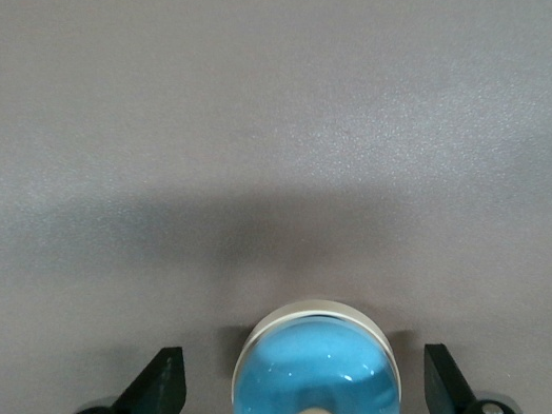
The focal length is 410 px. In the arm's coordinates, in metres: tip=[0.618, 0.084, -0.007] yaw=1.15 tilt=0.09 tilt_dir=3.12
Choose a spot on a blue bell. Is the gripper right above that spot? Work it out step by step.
Blue bell: pixel (313, 390)
Spot straight below the gripper: (304, 353)
Offset right in the image ≈ 0.006 m
Offset up in the image ≈ 0.002 m
Image right, in the arm's axes = (cos(yaw), sin(yaw)) = (cos(1.15), sin(1.15)) = (0.408, 0.913)
Image up, in the arm's axes = (-sin(yaw), cos(yaw)) = (-0.913, 0.408)
Move = offset right × image right + offset up × image up = 0.006 × (0.408, 0.913) + 0.002 × (-0.913, 0.408) = (0.001, 0.006) m
Target = tip + move = (0.618, 0.084) + (0.001, 0.006) = (0.619, 0.090) m
Length of the move = √(0.001² + 0.006²) = 0.006 m
Lined up (within 0.02 m)? 0.006 < 0.02, so yes
